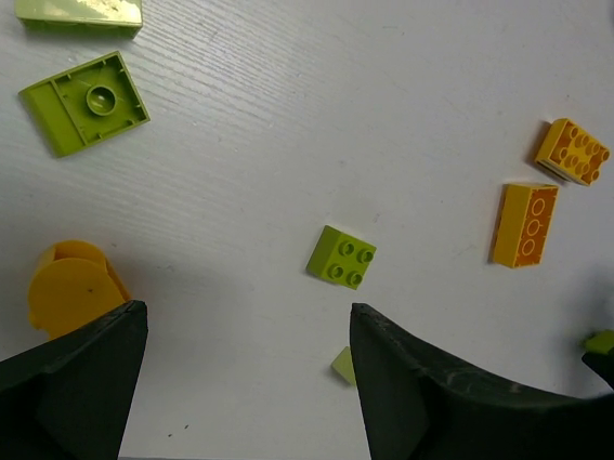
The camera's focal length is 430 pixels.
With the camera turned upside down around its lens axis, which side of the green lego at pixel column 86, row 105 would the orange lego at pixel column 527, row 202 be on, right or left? Left
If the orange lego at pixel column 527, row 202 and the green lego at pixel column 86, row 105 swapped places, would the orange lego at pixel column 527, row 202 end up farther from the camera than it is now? No
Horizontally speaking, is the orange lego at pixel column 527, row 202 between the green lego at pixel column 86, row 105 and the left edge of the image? No
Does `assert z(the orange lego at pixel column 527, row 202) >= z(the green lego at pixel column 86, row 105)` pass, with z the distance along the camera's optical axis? Yes
